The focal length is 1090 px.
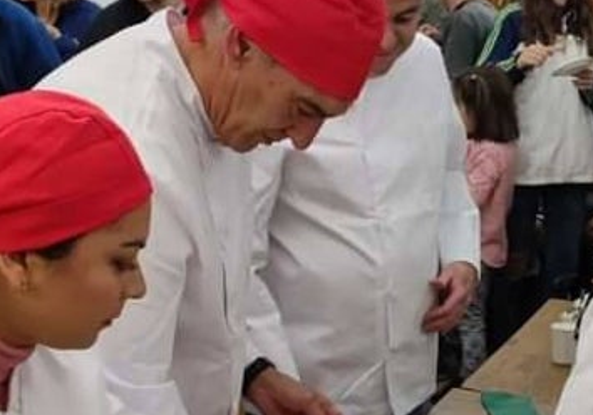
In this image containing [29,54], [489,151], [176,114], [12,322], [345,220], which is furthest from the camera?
[489,151]

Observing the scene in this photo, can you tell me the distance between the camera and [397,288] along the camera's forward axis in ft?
6.89

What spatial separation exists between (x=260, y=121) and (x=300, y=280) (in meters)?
0.60

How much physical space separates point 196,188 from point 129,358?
0.25 meters

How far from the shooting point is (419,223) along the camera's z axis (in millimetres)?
2143

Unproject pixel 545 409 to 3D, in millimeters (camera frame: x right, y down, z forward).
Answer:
(494, 402, 2127)

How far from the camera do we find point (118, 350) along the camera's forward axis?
4.59 ft

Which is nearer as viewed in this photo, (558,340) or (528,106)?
(558,340)

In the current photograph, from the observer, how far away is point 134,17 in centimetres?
376

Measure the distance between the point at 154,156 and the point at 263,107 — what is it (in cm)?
16

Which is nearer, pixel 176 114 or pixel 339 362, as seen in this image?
pixel 176 114

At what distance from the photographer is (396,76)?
214 centimetres

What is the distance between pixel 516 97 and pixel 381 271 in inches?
94.8

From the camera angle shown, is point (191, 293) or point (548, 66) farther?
point (548, 66)

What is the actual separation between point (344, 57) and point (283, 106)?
108 mm

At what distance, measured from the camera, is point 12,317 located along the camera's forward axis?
3.63ft

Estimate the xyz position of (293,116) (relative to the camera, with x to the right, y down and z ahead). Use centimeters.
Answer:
(0, -13, 150)

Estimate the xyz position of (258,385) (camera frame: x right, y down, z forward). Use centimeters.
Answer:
(-6, 30, 184)

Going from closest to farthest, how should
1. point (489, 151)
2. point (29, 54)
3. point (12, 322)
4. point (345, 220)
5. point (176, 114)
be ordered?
point (12, 322), point (176, 114), point (345, 220), point (29, 54), point (489, 151)

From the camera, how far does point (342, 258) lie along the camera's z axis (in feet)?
6.73

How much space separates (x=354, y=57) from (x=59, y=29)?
3.11 m

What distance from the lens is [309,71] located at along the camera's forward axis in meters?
1.44

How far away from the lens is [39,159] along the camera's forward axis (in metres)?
1.05
